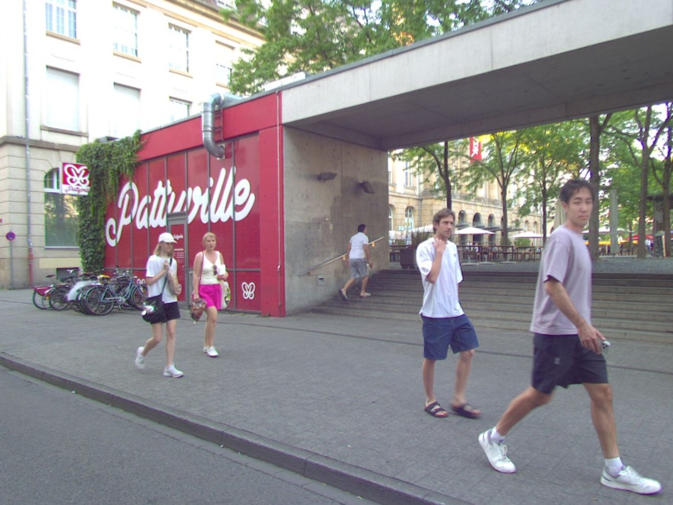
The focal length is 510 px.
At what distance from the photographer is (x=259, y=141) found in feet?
39.2

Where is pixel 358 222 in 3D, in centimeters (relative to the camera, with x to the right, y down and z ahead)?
(58, -77, 1332)

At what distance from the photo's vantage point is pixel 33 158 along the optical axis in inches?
1041

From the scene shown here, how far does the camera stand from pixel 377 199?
1394cm

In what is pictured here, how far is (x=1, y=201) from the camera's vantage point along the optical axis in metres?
26.3

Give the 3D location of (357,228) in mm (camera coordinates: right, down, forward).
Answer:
(492, -537, 11868)

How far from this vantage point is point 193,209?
13.8m

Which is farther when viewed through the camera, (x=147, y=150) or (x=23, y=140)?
(x=23, y=140)

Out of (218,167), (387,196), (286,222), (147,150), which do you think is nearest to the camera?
(286,222)

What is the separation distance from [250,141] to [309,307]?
13.4ft

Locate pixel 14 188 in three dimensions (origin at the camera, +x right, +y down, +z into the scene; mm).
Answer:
(-15765, -3043, 25842)

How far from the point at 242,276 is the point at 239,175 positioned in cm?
238

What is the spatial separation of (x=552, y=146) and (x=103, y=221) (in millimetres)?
27310

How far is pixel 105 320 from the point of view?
1262 centimetres

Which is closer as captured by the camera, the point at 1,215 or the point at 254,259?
the point at 254,259

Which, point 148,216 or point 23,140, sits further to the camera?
point 23,140

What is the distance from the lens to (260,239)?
11960mm

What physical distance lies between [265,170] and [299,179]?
30.3 inches

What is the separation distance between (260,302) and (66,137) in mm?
21201

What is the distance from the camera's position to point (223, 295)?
7.86 m

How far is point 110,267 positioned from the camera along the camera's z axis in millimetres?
17111

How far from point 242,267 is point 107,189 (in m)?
7.20

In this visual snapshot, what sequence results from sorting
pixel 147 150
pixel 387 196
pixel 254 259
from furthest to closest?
pixel 147 150 → pixel 387 196 → pixel 254 259
